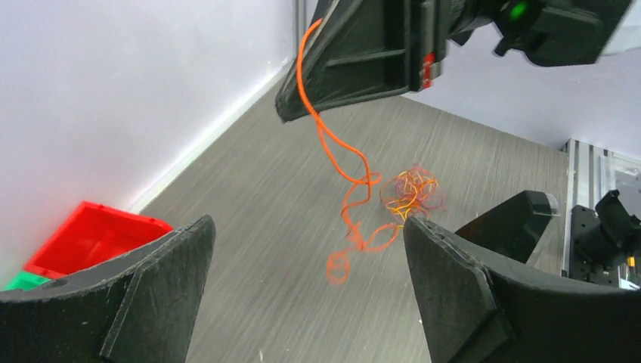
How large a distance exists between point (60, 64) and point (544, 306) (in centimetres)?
55.0

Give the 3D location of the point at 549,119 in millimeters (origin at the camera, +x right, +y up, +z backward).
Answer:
(536, 146, -757)

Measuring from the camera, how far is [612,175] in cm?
69.7

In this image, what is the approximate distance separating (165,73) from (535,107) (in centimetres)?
79.3

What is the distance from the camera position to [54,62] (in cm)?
41.2

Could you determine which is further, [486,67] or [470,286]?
[486,67]

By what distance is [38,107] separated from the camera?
1.357ft

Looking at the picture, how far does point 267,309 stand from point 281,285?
0.043m

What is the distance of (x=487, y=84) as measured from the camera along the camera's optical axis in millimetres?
765

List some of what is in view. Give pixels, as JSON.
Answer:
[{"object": "orange cable", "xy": [333, 147]}]

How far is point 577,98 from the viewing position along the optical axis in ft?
2.294

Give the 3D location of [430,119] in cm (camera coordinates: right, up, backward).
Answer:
(26.7, 15.3, -79.2)

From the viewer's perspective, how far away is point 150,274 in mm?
89

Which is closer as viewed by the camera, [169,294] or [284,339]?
[169,294]

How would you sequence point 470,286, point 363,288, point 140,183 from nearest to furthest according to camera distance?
point 470,286
point 363,288
point 140,183

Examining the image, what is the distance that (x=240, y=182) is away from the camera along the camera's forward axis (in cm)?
64.7

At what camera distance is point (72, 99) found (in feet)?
1.471

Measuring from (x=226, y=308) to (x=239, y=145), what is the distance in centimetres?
34.8
